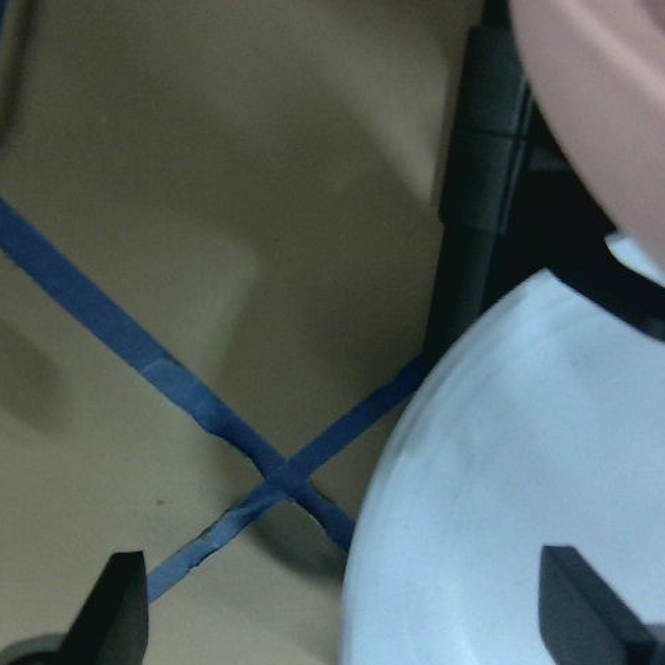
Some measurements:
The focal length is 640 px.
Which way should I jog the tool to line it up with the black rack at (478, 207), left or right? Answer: right
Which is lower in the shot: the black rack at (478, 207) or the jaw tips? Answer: the jaw tips
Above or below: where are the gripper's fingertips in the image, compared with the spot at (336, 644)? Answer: above
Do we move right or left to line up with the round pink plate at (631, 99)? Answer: right
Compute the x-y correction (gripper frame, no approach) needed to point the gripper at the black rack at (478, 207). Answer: right by 0.035 metres; up by 0.089 metres
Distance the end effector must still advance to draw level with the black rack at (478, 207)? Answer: approximately 0.007 metres
